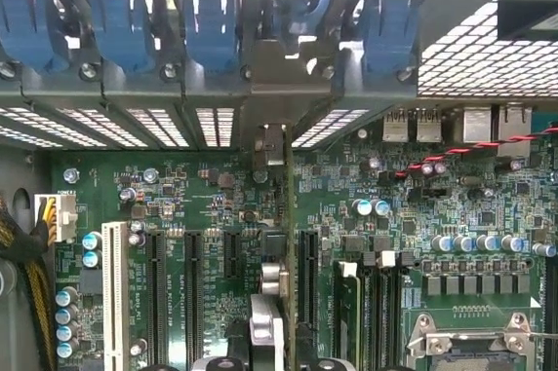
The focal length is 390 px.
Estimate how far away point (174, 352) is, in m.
0.21
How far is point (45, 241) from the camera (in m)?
0.16
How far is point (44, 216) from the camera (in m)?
0.17
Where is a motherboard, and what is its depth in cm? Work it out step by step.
Location: (446, 245)
Opposite edges: (55, 251), (544, 280)
Size in pixels = √((544 - 55)² + (280 - 251)²) = 490 px
Physical size ≈ 27.8 cm
Distance from the camera = focal length · physical size / size in pixels = 390 · 27.8 / 490 = 22.1 cm
